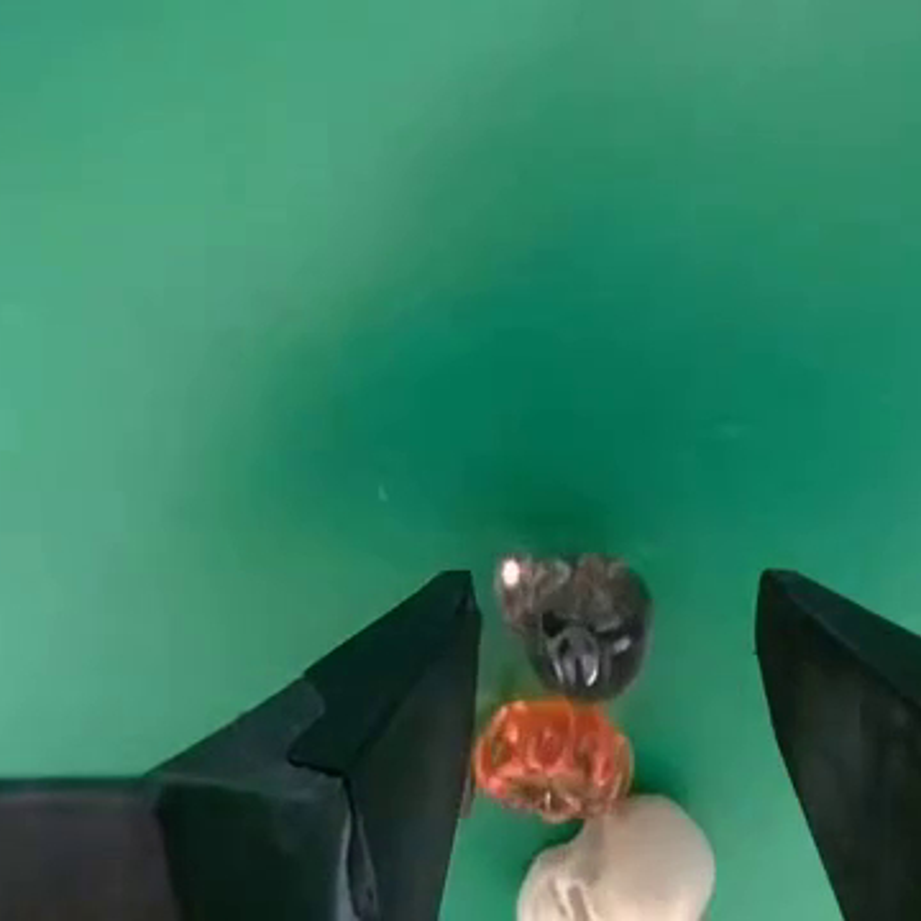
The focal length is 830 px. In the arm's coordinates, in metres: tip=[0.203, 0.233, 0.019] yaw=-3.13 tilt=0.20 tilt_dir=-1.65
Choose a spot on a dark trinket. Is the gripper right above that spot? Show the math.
Dark trinket: at (582, 622)
Spot straight below the gripper: (611, 595)
Error right in the image ≈ -0.004 m
Error up in the image ≈ -0.004 m
Image right, in the arm's axes = (cos(yaw), sin(yaw)) = (cos(-3.13), sin(-3.13)) = (-1.000, -0.012)
Image up, in the arm's axes = (-sin(yaw), cos(yaw)) = (0.012, -1.000)
Move = error right * image right + error up * image up = -0.004 * (-1.000, -0.012) + (-0.004) * (0.012, -1.000) = (0.004, 0.004) m
Goal = tip + move = (0.203, 0.233) + (0.004, 0.004) = (0.207, 0.237) m
Distance to move = sqrt(0.004^2 + 0.004^2) = 0.006 m
Lined up (within 0.02 m)? 0.006 < 0.02, so yes
